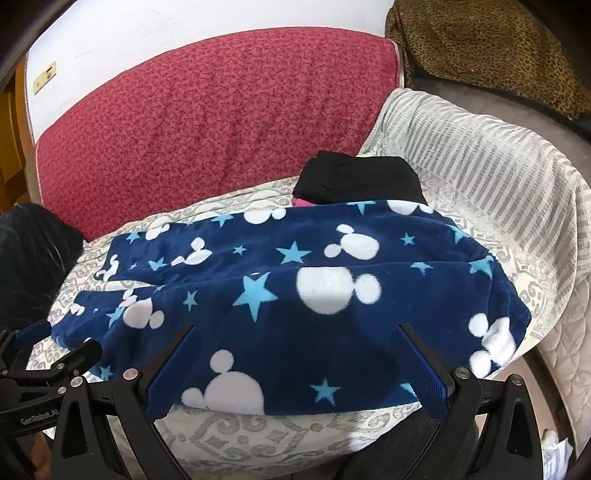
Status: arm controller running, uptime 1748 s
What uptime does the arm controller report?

1748 s

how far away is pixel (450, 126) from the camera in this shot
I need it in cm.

42.0 cm

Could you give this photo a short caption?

Starry navy fabric before robot grippers

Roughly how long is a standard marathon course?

A standard marathon is about 42.2 kilometres long.

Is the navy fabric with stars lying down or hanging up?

It is lying down, spread over the pale patterned cover.

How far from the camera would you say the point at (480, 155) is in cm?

36.0 cm

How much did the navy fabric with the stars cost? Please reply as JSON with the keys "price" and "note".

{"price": null, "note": "The photo doesn't show what it cost."}

